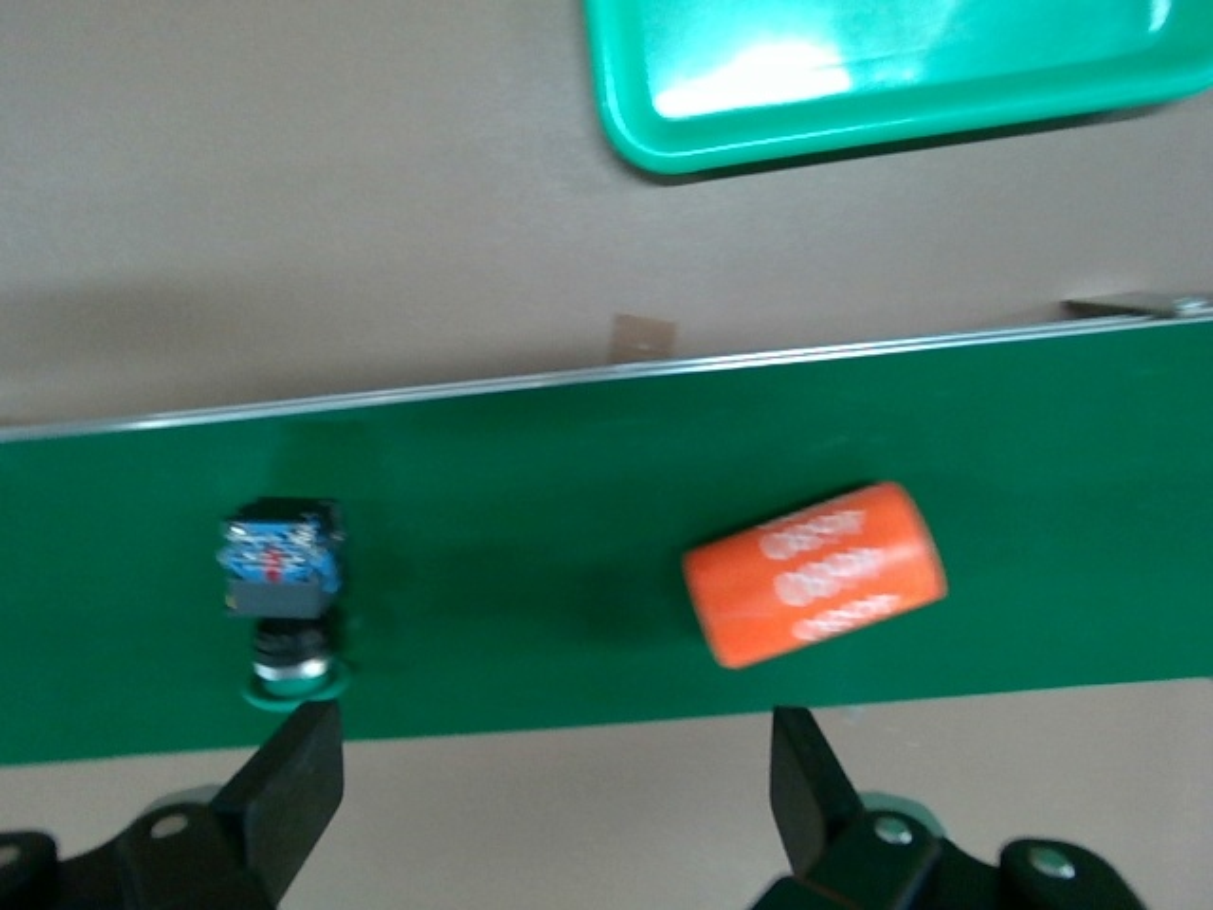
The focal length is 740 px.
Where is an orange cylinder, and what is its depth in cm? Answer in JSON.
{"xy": [815, 575], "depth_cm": 25.6}
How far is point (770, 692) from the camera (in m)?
0.30
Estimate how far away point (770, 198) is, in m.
0.32
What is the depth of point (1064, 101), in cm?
28.5
